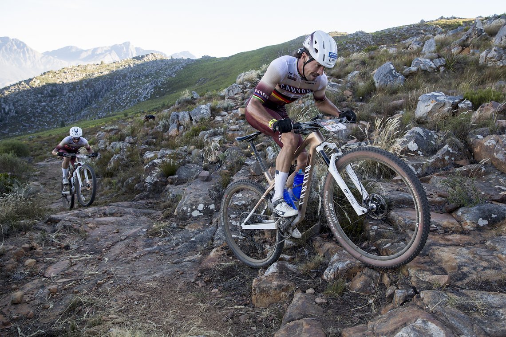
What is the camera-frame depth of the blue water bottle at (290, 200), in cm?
371.9
